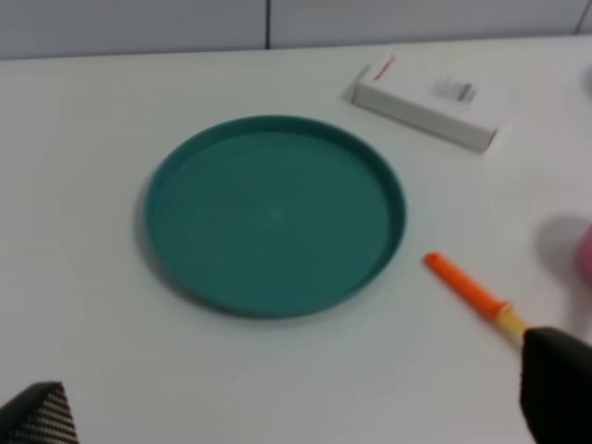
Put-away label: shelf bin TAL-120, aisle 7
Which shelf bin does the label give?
TAL-120

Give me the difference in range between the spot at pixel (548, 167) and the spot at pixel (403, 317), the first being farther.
124 mm.

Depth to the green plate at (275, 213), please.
505 mm.

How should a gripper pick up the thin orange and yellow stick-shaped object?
Close the jaws gently across its narrow width, near the middle, so it doesn't roll or tip.

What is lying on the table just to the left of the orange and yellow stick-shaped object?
A round green plate is to its left.

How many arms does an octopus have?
Eight arms

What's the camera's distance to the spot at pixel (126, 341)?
416 mm.

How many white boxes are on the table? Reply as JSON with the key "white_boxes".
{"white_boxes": 1}

